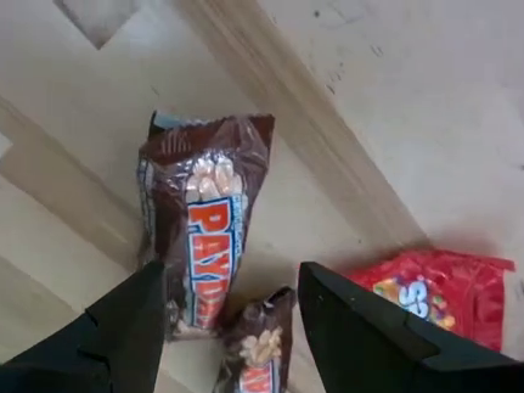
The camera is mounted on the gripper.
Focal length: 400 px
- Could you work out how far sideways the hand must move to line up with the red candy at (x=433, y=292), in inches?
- Right: 3.1 inches.
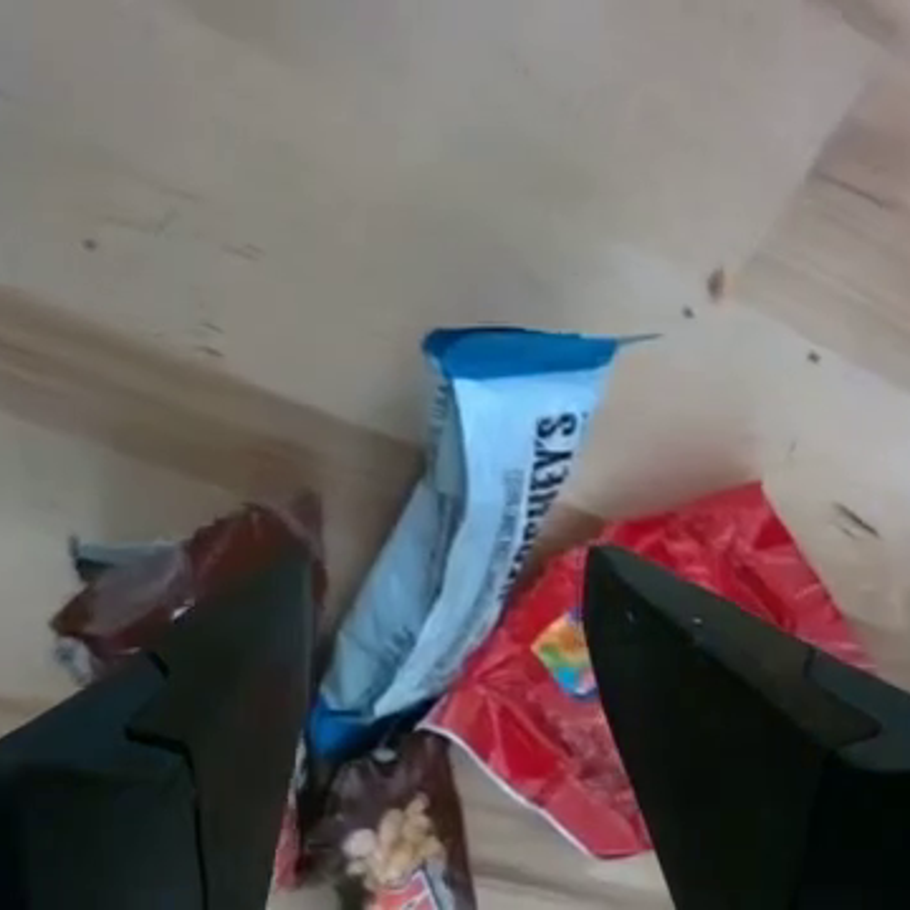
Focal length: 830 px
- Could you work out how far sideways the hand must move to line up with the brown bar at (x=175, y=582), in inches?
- Left: 1.7 inches.
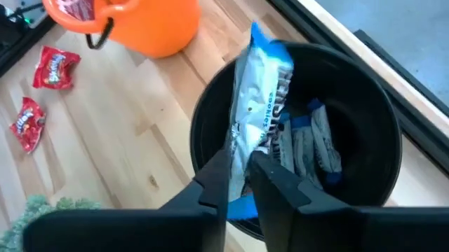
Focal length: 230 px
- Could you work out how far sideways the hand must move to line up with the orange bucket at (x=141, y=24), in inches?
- Left: 3.8 inches.
